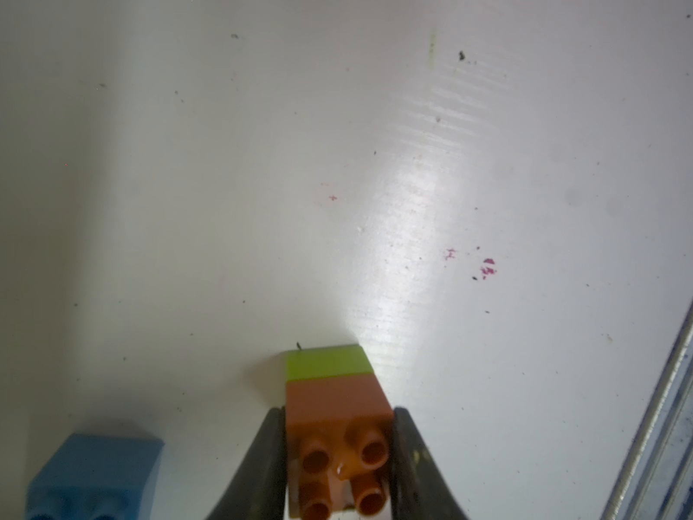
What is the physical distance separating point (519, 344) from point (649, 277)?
77 mm

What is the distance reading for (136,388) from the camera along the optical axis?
0.321 ft

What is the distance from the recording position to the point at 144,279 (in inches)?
3.59

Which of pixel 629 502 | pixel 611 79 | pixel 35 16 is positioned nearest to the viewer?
pixel 35 16

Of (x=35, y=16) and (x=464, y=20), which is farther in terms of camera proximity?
(x=464, y=20)

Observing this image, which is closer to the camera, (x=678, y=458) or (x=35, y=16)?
(x=35, y=16)

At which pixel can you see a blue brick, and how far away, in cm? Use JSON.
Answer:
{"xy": [94, 473], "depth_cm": 9.0}

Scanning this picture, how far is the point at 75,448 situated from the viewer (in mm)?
93

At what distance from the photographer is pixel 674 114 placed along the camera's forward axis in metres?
0.131

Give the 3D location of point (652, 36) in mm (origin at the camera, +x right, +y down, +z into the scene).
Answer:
(122, -84, 119)

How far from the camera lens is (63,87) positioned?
0.076 metres

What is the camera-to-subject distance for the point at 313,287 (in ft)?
0.348

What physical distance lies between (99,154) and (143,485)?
0.320 ft

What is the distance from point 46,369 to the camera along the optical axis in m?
0.090

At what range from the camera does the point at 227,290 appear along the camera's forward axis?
0.099 metres

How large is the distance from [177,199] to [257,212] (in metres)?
0.024

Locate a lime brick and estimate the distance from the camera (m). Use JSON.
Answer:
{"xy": [327, 367], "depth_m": 0.101}

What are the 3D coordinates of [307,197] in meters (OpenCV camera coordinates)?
(-0.013, -0.020, 0.099)

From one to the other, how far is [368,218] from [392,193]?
12 millimetres
